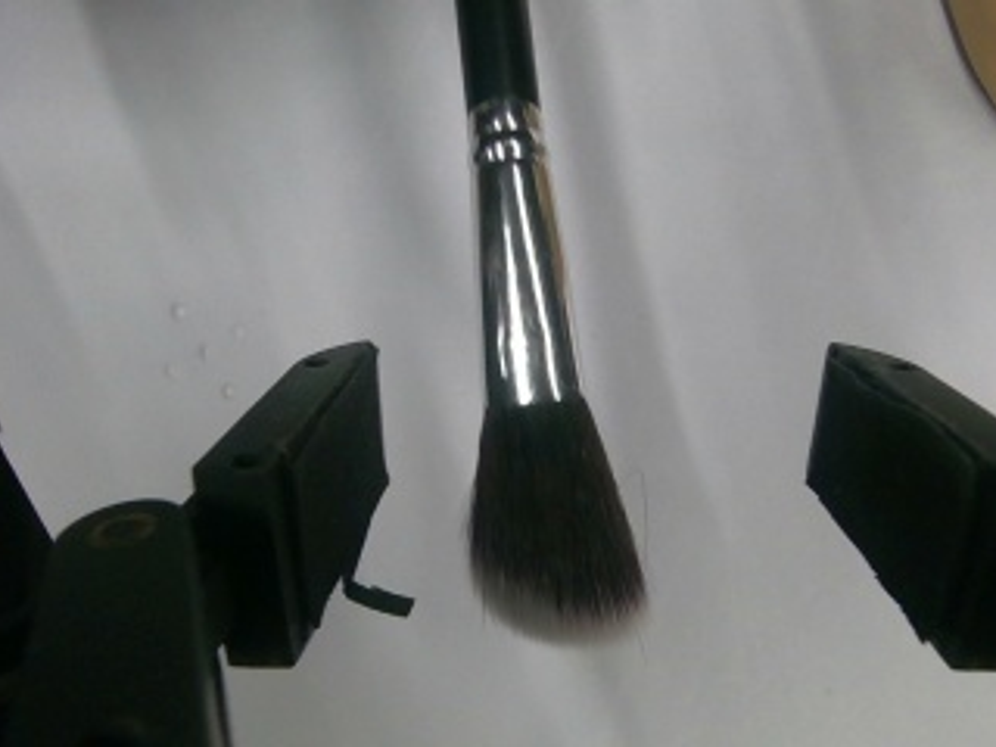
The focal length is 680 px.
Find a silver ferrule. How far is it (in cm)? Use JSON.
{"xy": [524, 278], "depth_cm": 9.1}
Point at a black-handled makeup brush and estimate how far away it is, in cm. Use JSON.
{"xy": [555, 564], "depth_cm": 9.6}
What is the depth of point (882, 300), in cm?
17.3
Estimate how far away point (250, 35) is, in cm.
15.4
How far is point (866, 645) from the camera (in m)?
0.185
